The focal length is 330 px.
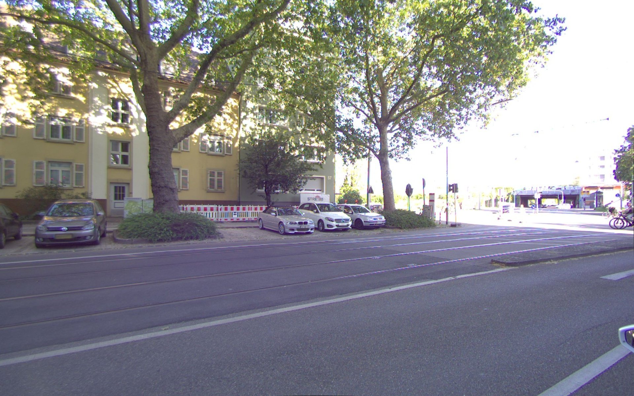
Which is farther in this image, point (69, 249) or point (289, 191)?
point (289, 191)

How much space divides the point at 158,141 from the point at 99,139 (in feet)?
39.3

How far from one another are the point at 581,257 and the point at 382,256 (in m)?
5.31

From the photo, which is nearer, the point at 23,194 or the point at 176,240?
the point at 176,240

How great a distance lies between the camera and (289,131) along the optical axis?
30.2m

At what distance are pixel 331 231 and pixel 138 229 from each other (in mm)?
8826

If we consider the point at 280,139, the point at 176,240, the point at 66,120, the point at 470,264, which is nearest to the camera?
the point at 470,264

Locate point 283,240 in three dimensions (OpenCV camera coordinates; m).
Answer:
(-1.32, 1.41, 12.06)

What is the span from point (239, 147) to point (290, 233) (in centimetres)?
1451

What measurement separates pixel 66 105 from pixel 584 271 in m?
27.9

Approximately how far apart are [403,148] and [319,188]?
9804 mm

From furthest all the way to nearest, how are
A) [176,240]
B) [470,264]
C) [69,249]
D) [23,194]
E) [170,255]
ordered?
[23,194] > [176,240] > [69,249] > [170,255] > [470,264]

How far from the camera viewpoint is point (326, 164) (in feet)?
107

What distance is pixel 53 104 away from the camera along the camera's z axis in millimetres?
21317

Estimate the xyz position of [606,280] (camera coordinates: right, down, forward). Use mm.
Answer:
(5385, 1456, 6106)

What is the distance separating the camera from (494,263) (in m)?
7.51

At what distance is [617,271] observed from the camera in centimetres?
695

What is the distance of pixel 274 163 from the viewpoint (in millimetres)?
25002

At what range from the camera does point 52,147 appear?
69.9 ft

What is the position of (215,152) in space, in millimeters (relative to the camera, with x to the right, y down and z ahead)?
(-8625, -3822, 26974)

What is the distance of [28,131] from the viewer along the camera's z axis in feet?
67.7

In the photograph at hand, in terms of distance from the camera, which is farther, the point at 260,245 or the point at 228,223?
the point at 228,223

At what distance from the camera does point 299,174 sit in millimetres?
31236
